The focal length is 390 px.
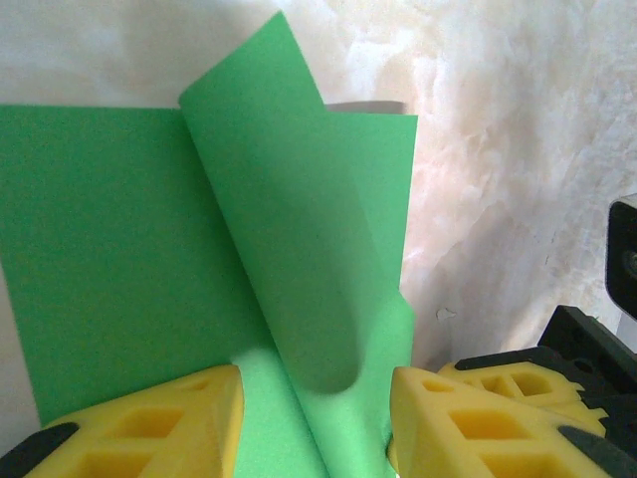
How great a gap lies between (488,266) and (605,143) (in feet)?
0.52

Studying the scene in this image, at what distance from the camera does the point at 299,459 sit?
0.12 meters

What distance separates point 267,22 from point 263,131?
23 mm

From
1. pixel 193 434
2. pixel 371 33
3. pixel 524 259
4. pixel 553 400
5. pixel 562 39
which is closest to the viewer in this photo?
pixel 193 434

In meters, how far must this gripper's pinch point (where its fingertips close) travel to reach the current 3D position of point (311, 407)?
0.02

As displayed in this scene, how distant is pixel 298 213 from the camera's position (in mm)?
81

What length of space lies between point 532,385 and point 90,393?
13.9 cm

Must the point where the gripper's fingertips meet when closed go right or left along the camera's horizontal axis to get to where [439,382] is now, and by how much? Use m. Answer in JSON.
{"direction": "right", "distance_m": 0.026}

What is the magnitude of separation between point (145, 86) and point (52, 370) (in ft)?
0.17

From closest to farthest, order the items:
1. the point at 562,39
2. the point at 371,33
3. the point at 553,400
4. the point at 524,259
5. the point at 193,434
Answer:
1. the point at 193,434
2. the point at 371,33
3. the point at 553,400
4. the point at 562,39
5. the point at 524,259

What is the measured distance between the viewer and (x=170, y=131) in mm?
70

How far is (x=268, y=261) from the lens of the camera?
0.273ft

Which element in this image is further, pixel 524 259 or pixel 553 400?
pixel 524 259

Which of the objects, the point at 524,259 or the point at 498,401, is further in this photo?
the point at 524,259

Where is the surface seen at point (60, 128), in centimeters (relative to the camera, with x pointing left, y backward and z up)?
(3.9, -5.9, 1.7)

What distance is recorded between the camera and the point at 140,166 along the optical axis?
2.69 inches

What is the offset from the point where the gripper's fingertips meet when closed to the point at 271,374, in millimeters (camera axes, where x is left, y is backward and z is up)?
(11, -7, 0)

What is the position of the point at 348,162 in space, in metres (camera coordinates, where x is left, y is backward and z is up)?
(-0.009, -0.101, 0.020)

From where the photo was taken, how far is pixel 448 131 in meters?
0.13

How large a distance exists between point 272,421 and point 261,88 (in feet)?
0.27

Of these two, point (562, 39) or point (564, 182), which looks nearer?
point (562, 39)

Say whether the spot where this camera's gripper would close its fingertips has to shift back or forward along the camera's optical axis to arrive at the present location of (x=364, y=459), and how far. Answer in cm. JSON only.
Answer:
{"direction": "forward", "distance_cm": 2.5}

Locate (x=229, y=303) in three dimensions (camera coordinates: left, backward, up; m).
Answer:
(0.018, -0.087, -0.014)

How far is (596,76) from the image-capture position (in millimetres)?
213

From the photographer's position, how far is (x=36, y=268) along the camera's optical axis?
0.202 ft

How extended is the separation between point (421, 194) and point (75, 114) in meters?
0.10

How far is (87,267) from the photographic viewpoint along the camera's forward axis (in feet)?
0.22
